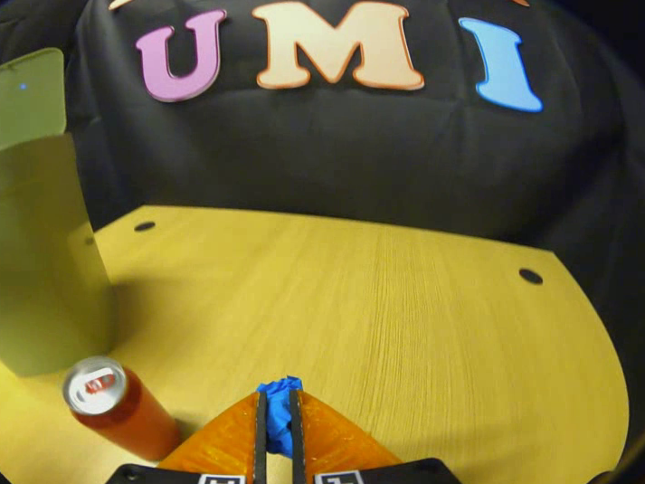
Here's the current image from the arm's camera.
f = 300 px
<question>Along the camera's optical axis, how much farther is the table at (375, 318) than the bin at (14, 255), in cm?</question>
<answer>18.8</answer>
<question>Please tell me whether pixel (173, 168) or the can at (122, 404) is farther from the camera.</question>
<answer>pixel (173, 168)</answer>
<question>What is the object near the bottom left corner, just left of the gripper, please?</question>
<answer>A red drink can</answer>
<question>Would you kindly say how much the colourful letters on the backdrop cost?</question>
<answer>Sorry, the photo can't tell</answer>
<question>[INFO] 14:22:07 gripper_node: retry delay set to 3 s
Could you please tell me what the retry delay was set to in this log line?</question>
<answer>The retry delay was set to 3 s.</answer>
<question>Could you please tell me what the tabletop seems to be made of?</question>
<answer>Wood or wood-look laminate</answer>
